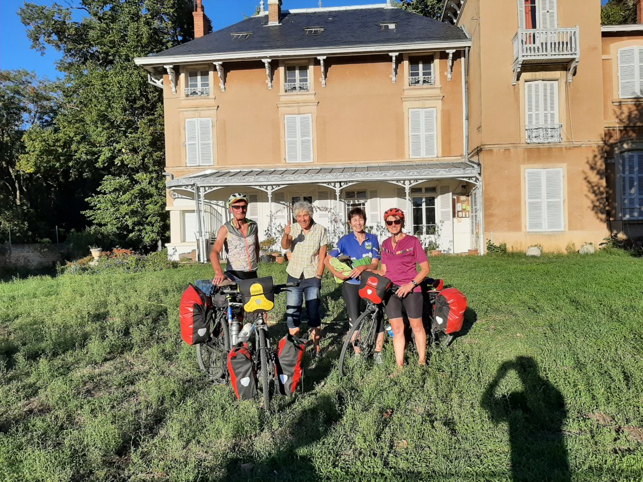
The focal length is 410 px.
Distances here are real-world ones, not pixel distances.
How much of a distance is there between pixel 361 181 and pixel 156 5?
592 inches

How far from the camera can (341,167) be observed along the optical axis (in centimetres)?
1547

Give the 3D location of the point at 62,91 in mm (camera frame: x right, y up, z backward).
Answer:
(-13742, 7960, -21726)

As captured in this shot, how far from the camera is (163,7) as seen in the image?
811 inches

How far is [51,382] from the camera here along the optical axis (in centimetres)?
406

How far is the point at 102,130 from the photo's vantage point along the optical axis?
19447mm

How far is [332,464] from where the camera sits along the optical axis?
8.61 ft

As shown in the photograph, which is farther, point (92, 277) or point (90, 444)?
point (92, 277)

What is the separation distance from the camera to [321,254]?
4441mm

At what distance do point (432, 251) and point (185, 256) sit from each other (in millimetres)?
9094

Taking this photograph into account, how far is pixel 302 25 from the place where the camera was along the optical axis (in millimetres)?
17359

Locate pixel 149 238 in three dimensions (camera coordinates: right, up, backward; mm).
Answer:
(-7998, 131, -19010)

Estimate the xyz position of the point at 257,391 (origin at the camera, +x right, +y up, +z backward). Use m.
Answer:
(-0.53, -1.25, -3.38)

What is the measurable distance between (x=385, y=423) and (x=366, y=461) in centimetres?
54

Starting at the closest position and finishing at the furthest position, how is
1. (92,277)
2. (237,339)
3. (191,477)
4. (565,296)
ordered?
(191,477)
(237,339)
(565,296)
(92,277)

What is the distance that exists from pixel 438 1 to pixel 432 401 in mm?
21749

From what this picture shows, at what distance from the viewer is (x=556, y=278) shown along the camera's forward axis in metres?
8.10

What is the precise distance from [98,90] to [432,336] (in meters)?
20.7

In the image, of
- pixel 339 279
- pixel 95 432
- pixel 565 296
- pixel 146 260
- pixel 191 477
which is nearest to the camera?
pixel 191 477

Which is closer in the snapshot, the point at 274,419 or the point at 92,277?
the point at 274,419

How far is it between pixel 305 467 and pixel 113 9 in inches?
998

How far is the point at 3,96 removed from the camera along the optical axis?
23067 mm

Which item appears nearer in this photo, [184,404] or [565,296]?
[184,404]
